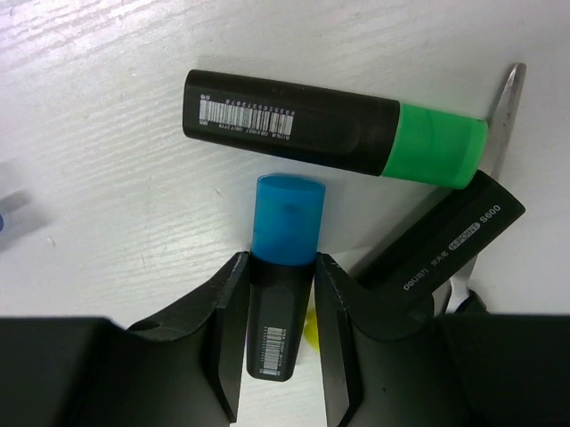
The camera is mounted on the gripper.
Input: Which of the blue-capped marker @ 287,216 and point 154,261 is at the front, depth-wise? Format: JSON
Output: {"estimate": "blue-capped marker @ 287,216"}
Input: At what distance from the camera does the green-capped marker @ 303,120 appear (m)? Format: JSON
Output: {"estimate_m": 0.117}
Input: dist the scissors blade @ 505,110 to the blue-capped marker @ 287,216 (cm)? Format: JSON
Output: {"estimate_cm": 9.0}
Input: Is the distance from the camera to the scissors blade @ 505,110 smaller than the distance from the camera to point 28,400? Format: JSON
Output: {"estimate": false}
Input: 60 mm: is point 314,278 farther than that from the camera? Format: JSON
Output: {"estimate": true}
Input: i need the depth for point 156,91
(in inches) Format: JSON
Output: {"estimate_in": 5.0}
